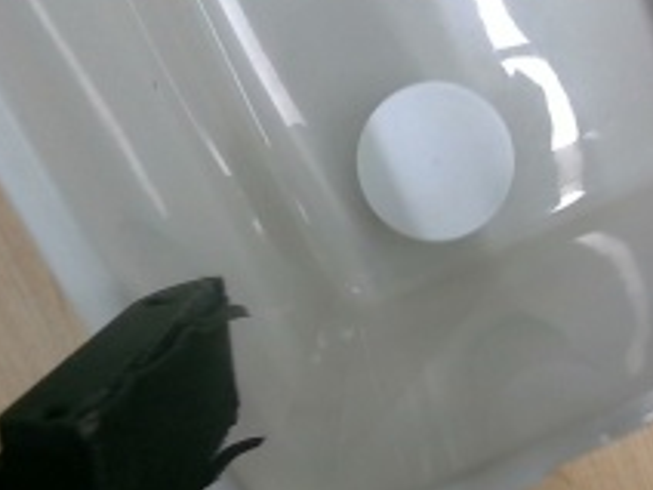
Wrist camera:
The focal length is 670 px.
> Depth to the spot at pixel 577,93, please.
215 millimeters
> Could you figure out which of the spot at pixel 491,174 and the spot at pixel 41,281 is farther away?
The spot at pixel 41,281
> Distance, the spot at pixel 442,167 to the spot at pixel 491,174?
13 millimeters
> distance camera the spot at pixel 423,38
217 millimeters
